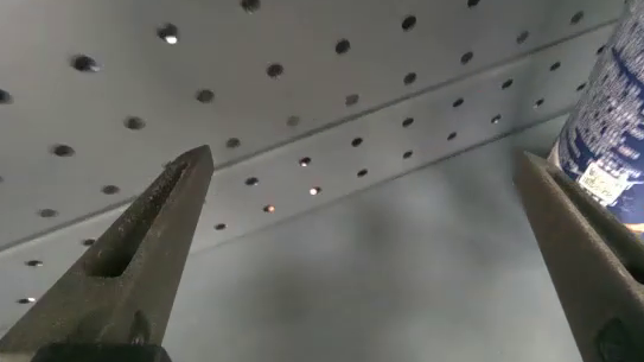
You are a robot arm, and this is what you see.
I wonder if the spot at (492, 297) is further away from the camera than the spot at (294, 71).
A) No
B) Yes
B
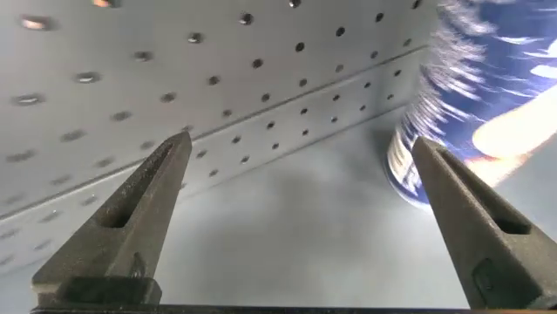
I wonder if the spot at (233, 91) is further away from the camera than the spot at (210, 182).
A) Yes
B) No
B
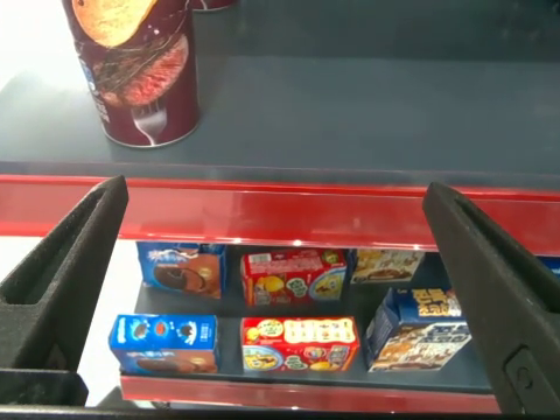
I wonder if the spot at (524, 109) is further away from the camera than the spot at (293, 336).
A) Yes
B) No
B
